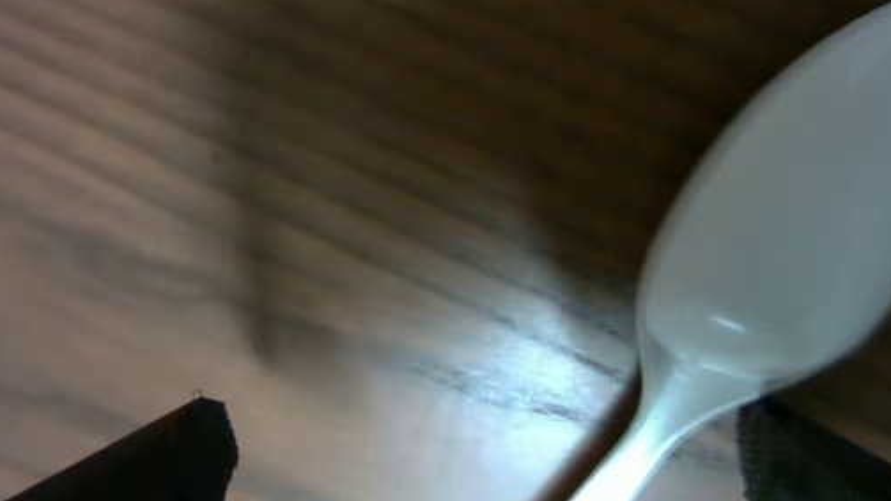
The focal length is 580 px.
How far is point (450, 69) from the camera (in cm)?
8.5
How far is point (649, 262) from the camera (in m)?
0.090
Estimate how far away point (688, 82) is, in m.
0.080
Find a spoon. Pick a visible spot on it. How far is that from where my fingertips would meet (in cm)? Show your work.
Where the fingertips would meet: pixel (475, 432), depth ≈ 9.5 cm
Spoon: pixel (792, 239), depth ≈ 8.5 cm
Forward = object depth - fingertip depth = 8.5 - 9.5 = -1.0 cm
Right of the fingertips ≈ 4.7 cm
Down from the fingertips ≈ -3.2 cm
Distance = √(forward² + right² + down²) = √((-1.0)² + 4.7² + (-3.2)²) = 5.8 cm
